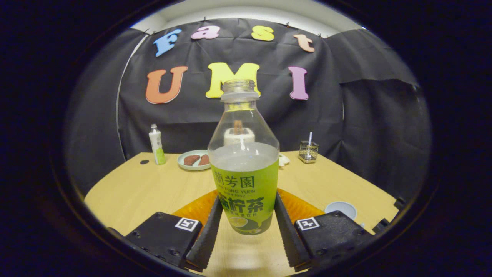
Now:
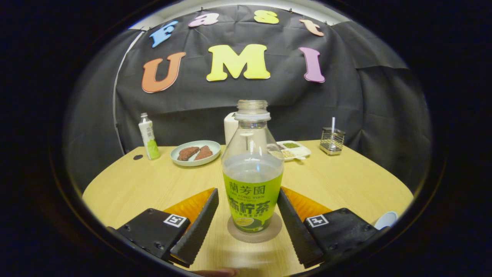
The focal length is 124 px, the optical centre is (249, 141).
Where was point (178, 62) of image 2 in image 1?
[181, 76]
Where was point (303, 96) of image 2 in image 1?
[288, 113]
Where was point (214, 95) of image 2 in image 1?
[212, 111]
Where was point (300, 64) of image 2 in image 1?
[288, 83]
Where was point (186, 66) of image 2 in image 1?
[188, 81]
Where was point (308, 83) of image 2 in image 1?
[292, 101]
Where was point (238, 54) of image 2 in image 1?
[234, 72]
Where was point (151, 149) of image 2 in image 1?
[159, 156]
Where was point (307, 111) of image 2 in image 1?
[290, 126]
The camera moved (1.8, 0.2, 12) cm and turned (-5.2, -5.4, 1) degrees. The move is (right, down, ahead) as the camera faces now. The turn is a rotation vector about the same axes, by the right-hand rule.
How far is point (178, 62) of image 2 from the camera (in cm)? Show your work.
Same point in image 1: (181, 76)
Lens distortion: too large to triangulate
Depth ~ 46.2 cm
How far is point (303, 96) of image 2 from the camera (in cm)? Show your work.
Same point in image 1: (288, 113)
Lens distortion: too large to triangulate
Depth ~ 59.2 cm
